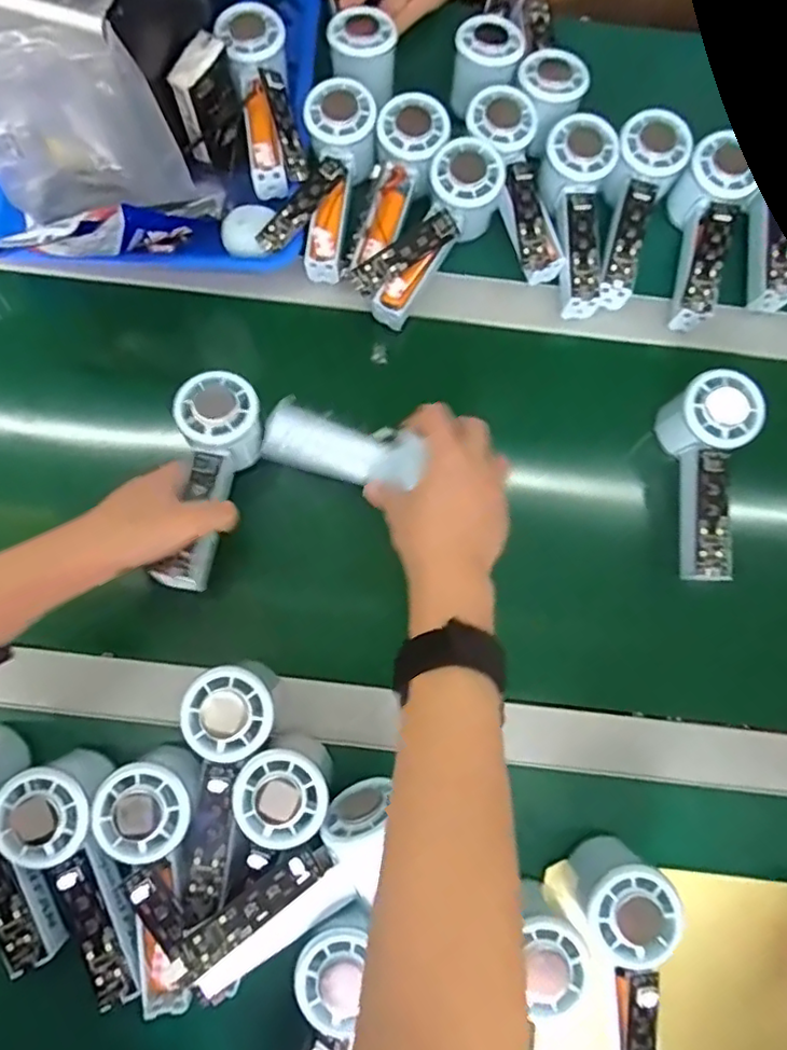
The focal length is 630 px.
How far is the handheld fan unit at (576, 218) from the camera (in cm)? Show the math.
Edges: (585, 112), (561, 317)
True size ~ 17.3 cm
Size in pixels = sqrt((585 - 561)**2 + (317 - 112)**2) = 206 px
Distance = focal length * true size / size in pixels = 630 * 17.3 / 206 = 52.9 cm
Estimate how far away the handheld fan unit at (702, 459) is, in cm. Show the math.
Edges: (726, 369), (682, 580)
True size ~ 16.3 cm
Size in pixels = sqrt((726 - 682)**2 + (580 - 369)**2) = 216 px
Distance = focal length * true size / size in pixels = 630 * 16.3 / 216 = 47.5 cm
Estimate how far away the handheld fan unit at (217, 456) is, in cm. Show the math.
Edges: (224, 371), (192, 592)
True size ~ 16.2 cm
Size in pixels = sqrt((224 - 192)**2 + (592 - 371)**2) = 223 px
Distance = focal length * true size / size in pixels = 630 * 16.2 / 223 = 45.8 cm
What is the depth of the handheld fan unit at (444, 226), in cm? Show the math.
Edges: (493, 148), (373, 318)
True size ~ 17.1 cm
Size in pixels = sqrt((493 - 373)**2 + (318 - 148)**2) = 208 px
Distance = focal length * true size / size in pixels = 630 * 17.1 / 208 = 51.8 cm
